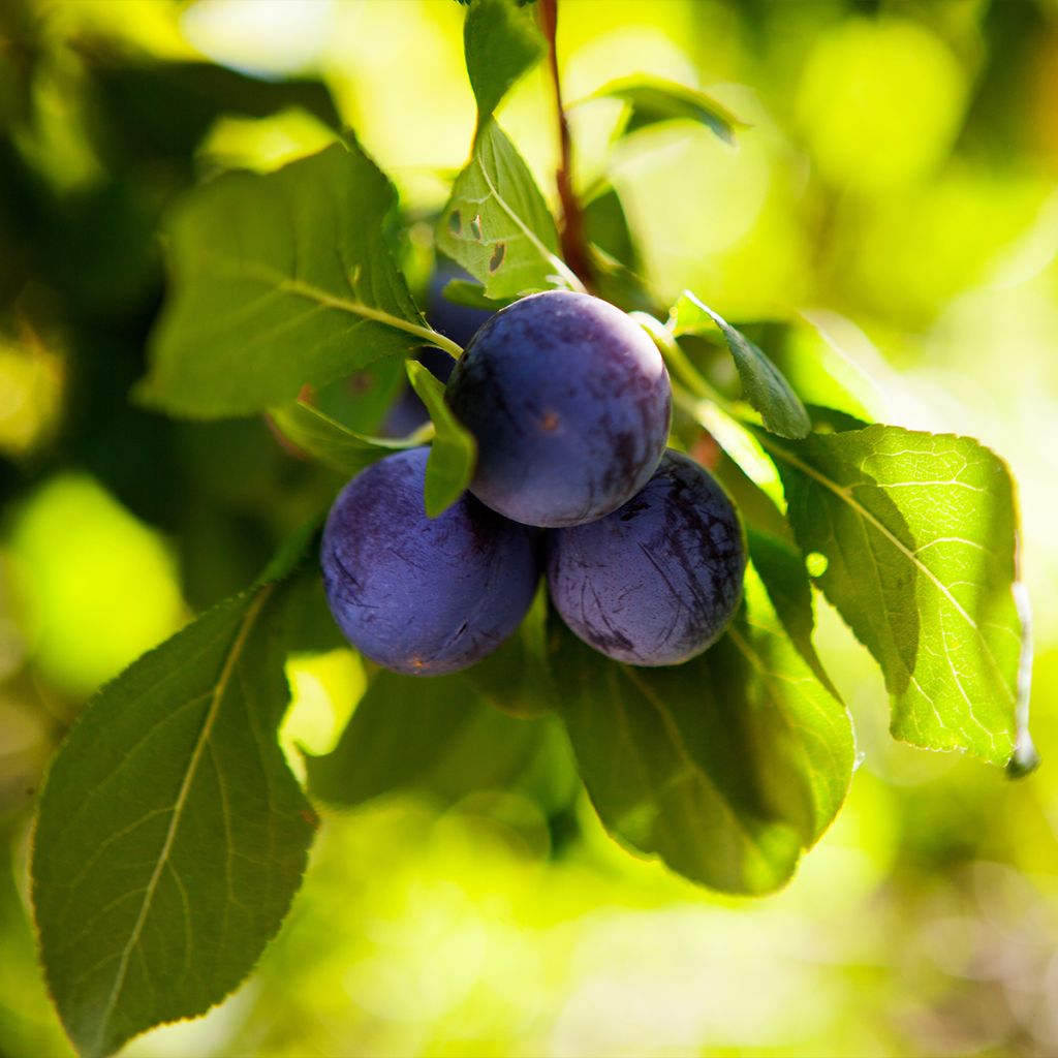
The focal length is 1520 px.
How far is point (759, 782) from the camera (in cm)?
28.3
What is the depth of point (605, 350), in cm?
22.1
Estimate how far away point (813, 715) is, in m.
0.270
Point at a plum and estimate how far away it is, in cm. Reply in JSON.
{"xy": [562, 408], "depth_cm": 21.8}
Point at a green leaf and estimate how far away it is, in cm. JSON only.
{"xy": [920, 574], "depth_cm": 24.3}
